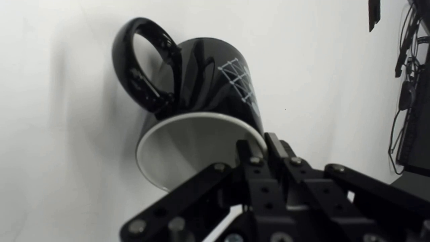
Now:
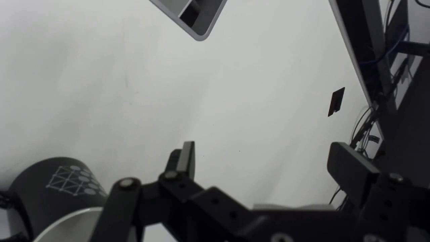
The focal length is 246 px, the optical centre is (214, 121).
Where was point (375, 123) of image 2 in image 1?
[420, 22]
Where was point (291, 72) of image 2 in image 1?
out of view
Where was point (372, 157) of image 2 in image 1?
[423, 62]
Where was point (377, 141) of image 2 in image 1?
[427, 41]
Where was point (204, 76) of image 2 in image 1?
[214, 28]
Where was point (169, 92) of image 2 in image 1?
hidden
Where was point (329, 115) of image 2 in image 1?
[370, 30]
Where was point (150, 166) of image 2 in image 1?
hidden
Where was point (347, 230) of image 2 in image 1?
on the gripper
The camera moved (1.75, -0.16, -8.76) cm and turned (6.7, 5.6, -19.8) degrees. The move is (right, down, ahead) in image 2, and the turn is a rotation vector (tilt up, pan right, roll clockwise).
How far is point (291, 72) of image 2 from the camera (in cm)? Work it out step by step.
Same point in image 1: out of view, so can't triangulate
Depth by eye ≈ 51.1 cm
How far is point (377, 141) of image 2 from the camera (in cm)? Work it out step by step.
Same point in image 1: (427, 41)
Lens distortion: small
Corrected for the turn = (427, 41) rotated by (-6.7, -5.6, 19.8) degrees = (394, 141)
Shift in x = 394 − 377 = 17 px
Pixels from centre = 394 − 214 = 180 px
Depth = (focal length × move right − pixels from centre × move ahead) / shift = (246 × 1.75 − 180 × (-8.76)) / 17 = (430.5 − (-1576.8)) / 17 = 2007.3 / 17 = 118.1 cm
